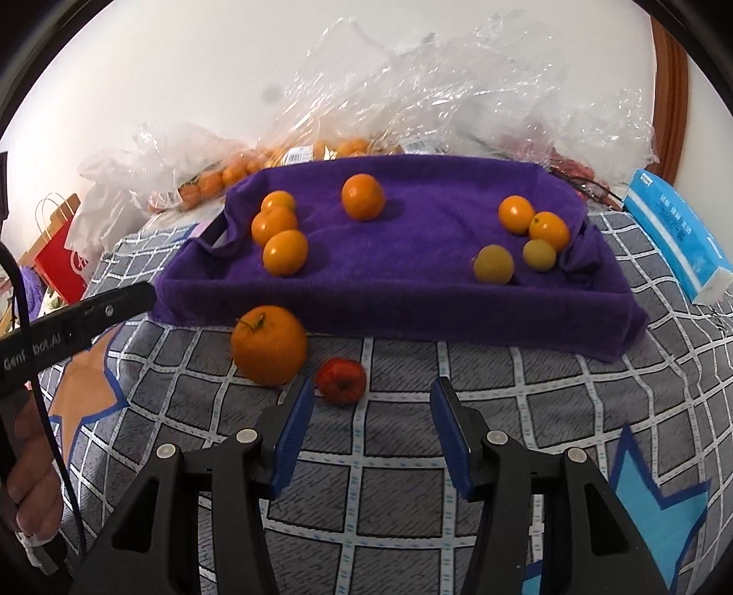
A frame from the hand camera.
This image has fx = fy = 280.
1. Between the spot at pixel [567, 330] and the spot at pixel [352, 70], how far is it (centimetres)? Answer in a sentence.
distance from the spot at pixel [352, 70] to the spot at pixel [567, 330] is roughly 38cm
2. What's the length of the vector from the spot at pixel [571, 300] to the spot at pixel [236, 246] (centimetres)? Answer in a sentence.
From the spot at pixel [571, 300] to the spot at pixel [236, 246] it is 26cm.
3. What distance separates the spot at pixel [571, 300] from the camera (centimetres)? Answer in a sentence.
The distance between the lens and the spot at pixel [571, 300] is 12cm.
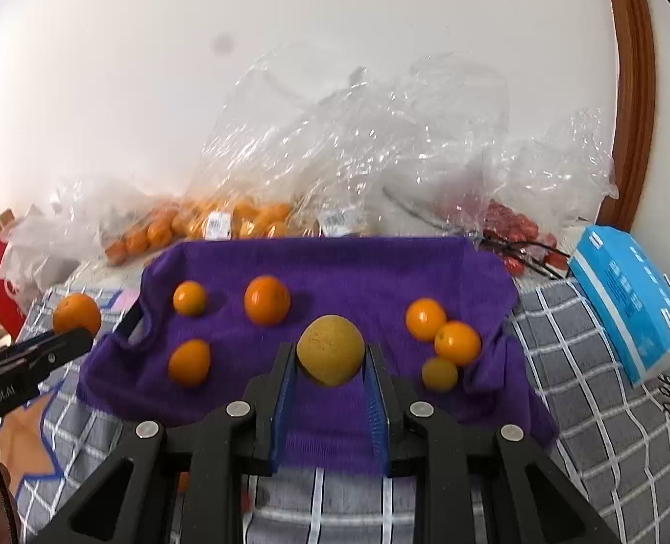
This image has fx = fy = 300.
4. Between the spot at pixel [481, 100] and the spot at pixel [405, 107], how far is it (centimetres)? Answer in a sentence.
distance from the spot at pixel [405, 107] to the spot at pixel [481, 100] is roughly 7cm
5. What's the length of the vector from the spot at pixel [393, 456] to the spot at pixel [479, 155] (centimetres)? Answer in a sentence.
From the spot at pixel [393, 456] to the spot at pixel [479, 155] it is 25cm.
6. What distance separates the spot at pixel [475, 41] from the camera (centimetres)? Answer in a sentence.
The distance between the lens and the spot at pixel [475, 41] is 28cm.
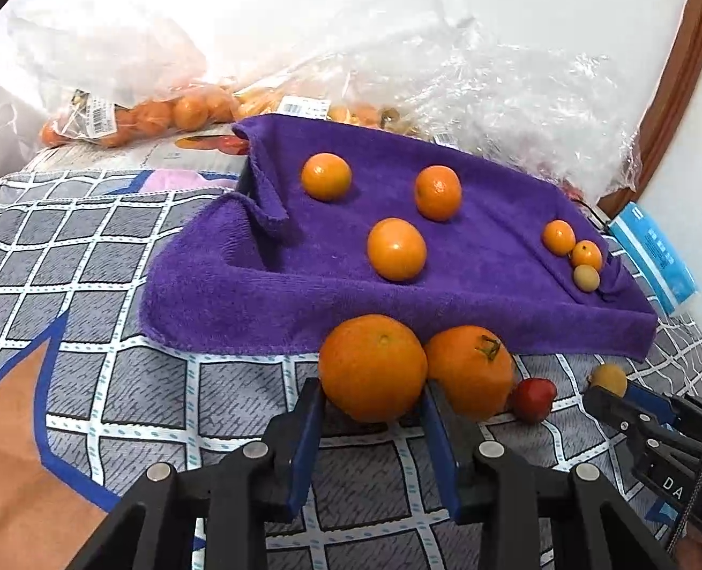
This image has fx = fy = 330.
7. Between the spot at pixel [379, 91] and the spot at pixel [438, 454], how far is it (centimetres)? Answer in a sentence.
distance from the spot at pixel [438, 454] to the spot at pixel [379, 91] is roughly 36cm
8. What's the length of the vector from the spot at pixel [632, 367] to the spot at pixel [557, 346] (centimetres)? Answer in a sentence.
From the spot at pixel [632, 367] to the spot at pixel [557, 346] it is 10cm.
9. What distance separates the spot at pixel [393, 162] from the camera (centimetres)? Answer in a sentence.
The distance between the lens and the spot at pixel [393, 162] is 28cm.
